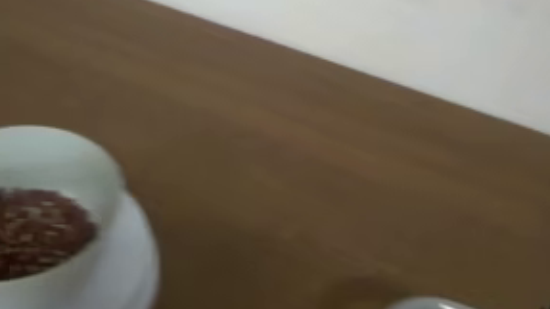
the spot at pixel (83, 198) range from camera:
40.1cm
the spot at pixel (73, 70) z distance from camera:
58.4cm
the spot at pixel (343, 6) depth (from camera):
62.0cm
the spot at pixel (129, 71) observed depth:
59.5cm
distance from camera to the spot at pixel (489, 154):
58.0cm
